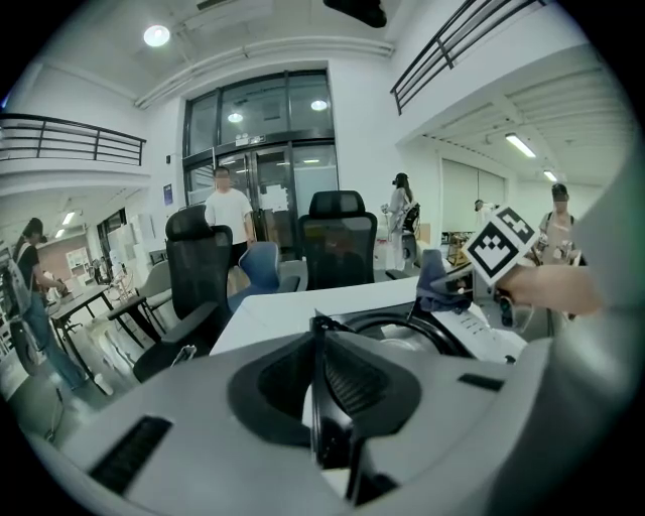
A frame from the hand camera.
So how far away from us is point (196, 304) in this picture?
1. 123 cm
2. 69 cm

2

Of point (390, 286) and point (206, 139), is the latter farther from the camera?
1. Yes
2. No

1

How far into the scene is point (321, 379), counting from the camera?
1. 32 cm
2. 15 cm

2

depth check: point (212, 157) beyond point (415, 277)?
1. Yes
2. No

1

